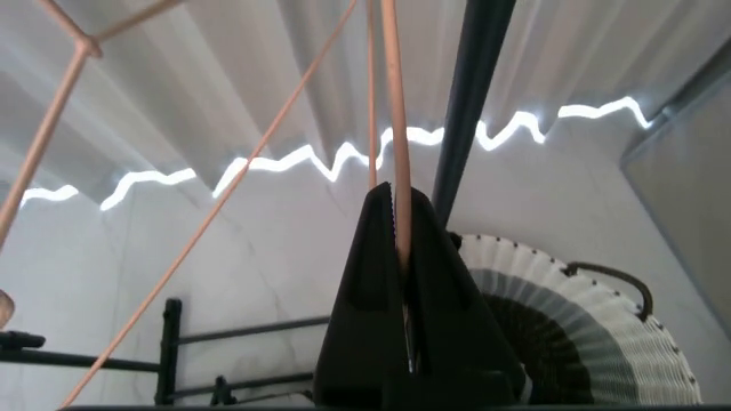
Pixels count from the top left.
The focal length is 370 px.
what's the real distance pixel (55, 180) to pixel (158, 365)
Report lengths in m.
0.765m.

Tell me the distance between the camera and pixel (498, 208). Report lengths in m.
1.190m.

Depth of pixel (595, 78) from the viewer? Report lengths in m.
1.088m.

how far between pixel (595, 78) and pixel (199, 119)
Report lengths in m.
1.179m.

the depth at pixel (55, 180)? Report lengths in m.
1.247m.

